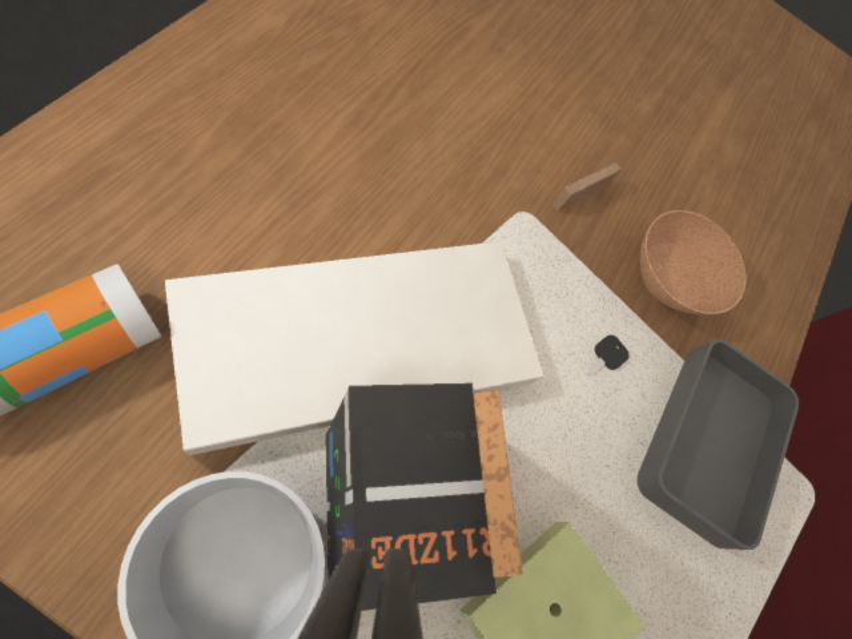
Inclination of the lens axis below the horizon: 65 deg
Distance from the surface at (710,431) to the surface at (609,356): 10.0cm
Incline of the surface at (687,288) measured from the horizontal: 0 deg
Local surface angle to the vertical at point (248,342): 90 deg
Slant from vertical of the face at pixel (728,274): 26 deg
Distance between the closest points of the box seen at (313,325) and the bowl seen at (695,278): 11.4cm
